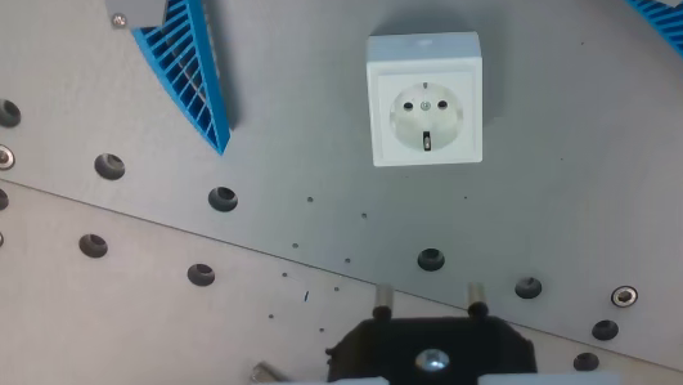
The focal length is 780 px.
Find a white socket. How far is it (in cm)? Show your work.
Pixel: (425, 76)
Edges: (423, 35), (428, 163)
Apparent size = sqrt((428 - 423)^2 + (163 - 35)^2) = 128 px
Real size ≈ 7.1 cm
Depth = focal length * real size / apparent size = 780 * 7.1 / 128 = 43.3 cm
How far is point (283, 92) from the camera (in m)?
0.462
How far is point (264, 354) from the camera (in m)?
0.548
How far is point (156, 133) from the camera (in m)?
0.475
